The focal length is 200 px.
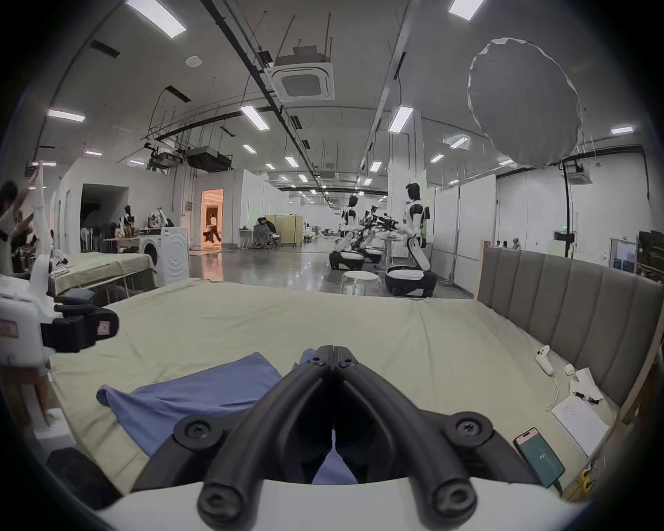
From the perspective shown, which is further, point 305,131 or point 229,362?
point 305,131

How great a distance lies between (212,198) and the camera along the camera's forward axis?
680.3cm

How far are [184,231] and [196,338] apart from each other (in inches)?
105.12

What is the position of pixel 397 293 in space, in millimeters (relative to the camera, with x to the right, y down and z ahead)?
(886, 368, 2538)

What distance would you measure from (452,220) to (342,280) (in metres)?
2.730

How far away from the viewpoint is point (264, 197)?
806.1cm

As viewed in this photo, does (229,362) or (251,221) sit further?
(251,221)

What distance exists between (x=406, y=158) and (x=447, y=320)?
632.3 cm

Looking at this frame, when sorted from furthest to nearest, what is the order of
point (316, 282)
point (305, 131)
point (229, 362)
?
point (305, 131), point (316, 282), point (229, 362)

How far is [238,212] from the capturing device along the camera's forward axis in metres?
6.721

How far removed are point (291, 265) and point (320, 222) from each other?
403.7 centimetres

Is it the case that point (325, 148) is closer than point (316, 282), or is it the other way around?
point (316, 282)

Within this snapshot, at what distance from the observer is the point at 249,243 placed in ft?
23.700

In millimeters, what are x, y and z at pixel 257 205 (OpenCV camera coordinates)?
(-3180, -2595, 7824)

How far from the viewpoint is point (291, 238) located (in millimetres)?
7956

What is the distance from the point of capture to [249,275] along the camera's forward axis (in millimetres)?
3439

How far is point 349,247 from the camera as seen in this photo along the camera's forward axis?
14.706ft

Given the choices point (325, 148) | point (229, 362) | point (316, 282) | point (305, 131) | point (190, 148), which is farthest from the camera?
point (325, 148)

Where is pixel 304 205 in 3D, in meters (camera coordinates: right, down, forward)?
(-1.187, -2.583, 8.109)

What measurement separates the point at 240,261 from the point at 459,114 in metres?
8.299

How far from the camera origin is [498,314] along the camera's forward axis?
77.2cm

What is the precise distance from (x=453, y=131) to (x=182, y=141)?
10.301 m

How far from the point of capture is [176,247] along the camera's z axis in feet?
7.253
